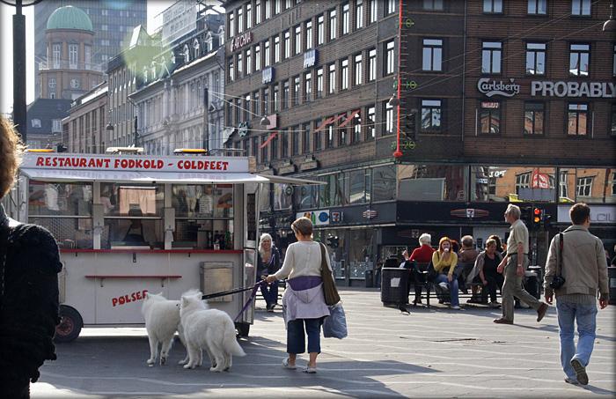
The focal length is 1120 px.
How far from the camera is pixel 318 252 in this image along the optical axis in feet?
41.3

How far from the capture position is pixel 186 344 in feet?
42.0

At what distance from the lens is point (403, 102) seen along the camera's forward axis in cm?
5244

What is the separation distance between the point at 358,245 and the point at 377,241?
2606 mm

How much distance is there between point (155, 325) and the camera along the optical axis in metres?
13.3

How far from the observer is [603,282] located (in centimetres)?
1170

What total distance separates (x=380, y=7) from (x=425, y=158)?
8108mm

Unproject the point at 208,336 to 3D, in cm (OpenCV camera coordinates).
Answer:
(-110, 151, 1225)

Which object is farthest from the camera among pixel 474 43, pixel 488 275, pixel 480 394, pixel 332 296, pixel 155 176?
pixel 474 43

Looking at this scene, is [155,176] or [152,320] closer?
[152,320]

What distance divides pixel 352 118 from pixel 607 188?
13.4m

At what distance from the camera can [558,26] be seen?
2093 inches

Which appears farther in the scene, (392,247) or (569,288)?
(392,247)

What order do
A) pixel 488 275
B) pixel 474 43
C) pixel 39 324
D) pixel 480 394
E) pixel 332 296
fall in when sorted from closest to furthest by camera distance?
pixel 39 324 → pixel 480 394 → pixel 332 296 → pixel 488 275 → pixel 474 43

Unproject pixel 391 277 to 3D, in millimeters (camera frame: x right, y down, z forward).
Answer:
(1885, 1756, 25328)

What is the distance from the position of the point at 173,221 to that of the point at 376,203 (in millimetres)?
38621

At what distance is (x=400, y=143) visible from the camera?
52.6 meters

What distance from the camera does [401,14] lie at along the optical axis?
52.7 m

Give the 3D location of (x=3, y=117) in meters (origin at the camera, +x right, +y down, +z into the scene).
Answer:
(-1.05, -0.28, 3.86)

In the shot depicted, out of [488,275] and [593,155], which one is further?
[593,155]

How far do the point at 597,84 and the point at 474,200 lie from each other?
26.5ft

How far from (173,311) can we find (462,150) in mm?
40874

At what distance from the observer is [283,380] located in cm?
1169
